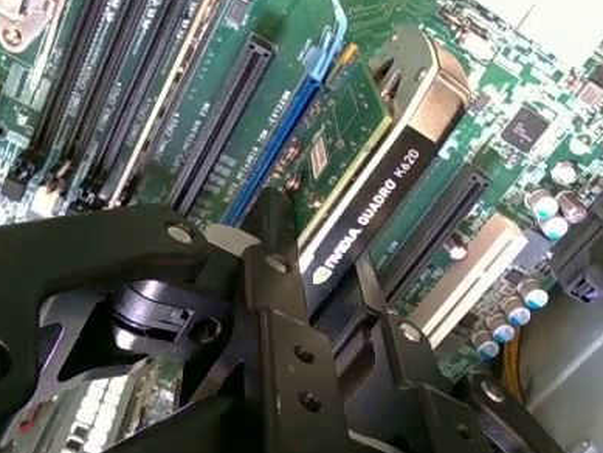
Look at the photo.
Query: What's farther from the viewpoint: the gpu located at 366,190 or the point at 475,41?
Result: the point at 475,41
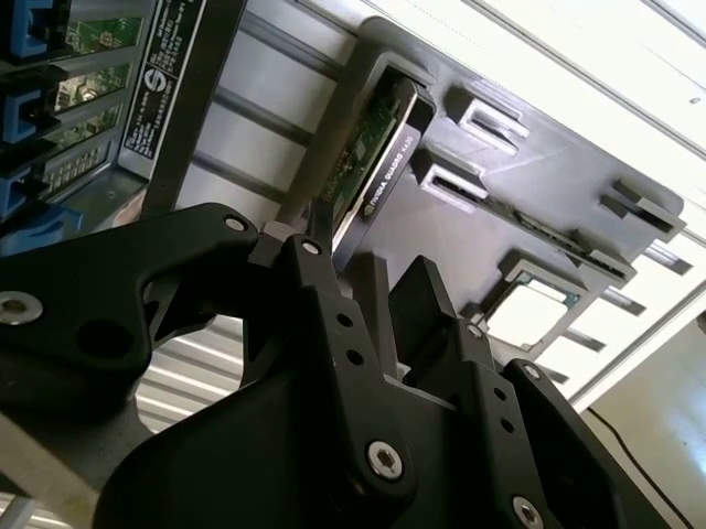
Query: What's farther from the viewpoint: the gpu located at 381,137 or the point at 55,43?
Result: the gpu located at 381,137
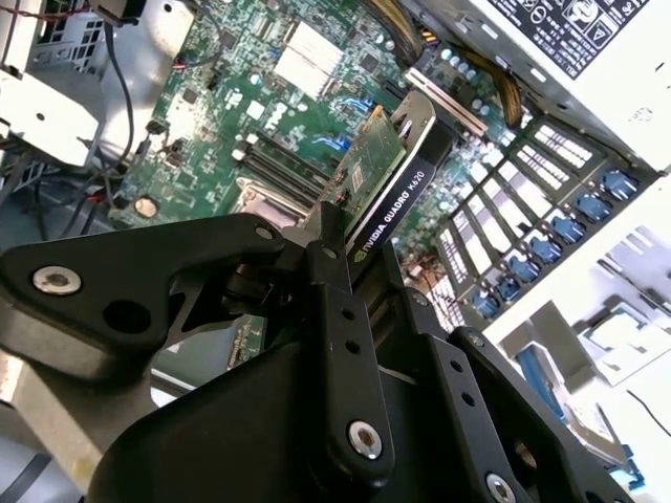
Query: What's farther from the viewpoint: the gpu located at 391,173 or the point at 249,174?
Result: the point at 249,174
